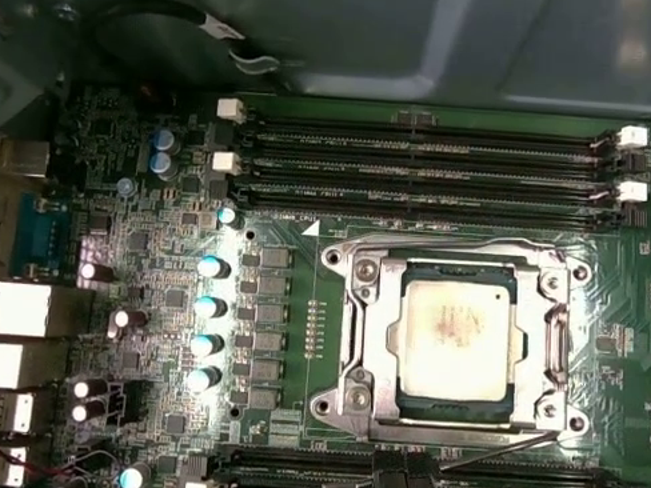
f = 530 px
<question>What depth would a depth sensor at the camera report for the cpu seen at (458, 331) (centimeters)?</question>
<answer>Roughly 18.7 centimetres</answer>
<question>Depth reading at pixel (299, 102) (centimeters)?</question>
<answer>Roughly 21.0 centimetres</answer>
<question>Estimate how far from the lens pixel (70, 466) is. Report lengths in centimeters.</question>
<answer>Roughly 18.5 centimetres</answer>
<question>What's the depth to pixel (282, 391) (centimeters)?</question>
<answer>Roughly 19.6 centimetres</answer>
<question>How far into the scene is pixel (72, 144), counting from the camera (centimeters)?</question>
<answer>Roughly 21.2 centimetres</answer>
